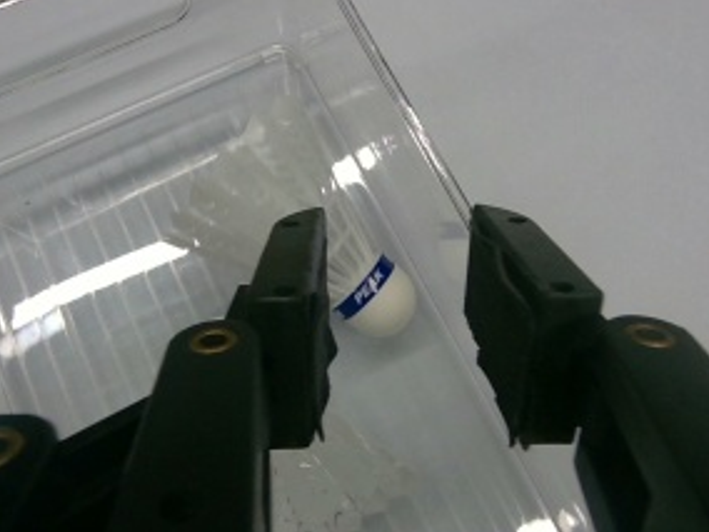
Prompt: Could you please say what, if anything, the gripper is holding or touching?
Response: The gripper's jaws are open and do not appear to be holding anything.

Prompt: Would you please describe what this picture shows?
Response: A white shuttlecock with a blue band lies in a clear plastic container on a pale surface, with two dark gripper jaws in the foreground.

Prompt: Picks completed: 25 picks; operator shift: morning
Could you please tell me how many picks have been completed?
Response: 25 picks have been completed.

Prompt: Looking at this photo, is pixel x=358, y=485 farther from the camera than pixel x=535, y=16?
Response: No

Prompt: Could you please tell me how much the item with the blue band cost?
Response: Sorry, I can't tell its price.

Prompt: How far back from the lens is the tray at x=415, y=408 (inches)? Round it. Just the number.
Response: 8

Prompt: Estimate the camera's range to pixel x=440, y=393. Report lengths in inches. Round it. Just the number.
Response: 8

Prompt: How much distance separates the camera from pixel x=285, y=58 (inches)? Round it. Just the number.
Response: 9

